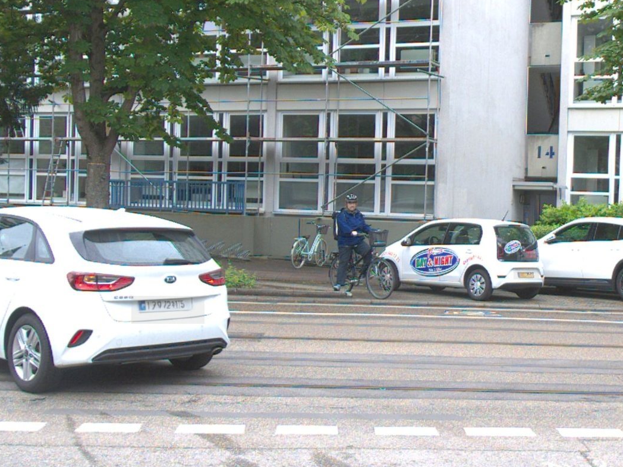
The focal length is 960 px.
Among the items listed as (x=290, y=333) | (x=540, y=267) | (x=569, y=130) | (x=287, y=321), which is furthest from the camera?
(x=569, y=130)

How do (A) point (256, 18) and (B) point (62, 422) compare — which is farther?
(A) point (256, 18)

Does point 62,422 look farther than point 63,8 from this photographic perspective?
No

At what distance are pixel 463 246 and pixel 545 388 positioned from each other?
9643mm

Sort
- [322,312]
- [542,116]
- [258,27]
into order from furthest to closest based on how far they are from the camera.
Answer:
[542,116]
[258,27]
[322,312]

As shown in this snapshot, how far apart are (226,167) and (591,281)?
14.0 meters

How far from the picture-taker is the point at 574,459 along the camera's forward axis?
6.29m

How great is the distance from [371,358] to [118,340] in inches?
128

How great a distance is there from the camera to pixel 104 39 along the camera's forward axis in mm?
20226

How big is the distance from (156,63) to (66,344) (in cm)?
1252

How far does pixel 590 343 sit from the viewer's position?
11580 mm

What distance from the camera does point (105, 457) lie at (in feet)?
20.9

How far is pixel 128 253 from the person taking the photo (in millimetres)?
7873

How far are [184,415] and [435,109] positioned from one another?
20.1m

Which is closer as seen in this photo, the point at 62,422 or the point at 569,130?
the point at 62,422

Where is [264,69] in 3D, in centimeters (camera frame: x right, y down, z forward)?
(-138, -465, 2875)

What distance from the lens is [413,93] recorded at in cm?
2689

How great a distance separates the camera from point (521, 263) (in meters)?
17.7

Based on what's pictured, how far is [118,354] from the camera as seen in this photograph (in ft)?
25.0

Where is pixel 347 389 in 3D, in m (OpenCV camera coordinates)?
(0.32, 1.29, 8.37)

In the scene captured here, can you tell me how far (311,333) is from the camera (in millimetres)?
12083

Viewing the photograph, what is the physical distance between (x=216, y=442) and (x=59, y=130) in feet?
96.7

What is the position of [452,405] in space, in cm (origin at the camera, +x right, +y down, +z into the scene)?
(117, 136, 788)
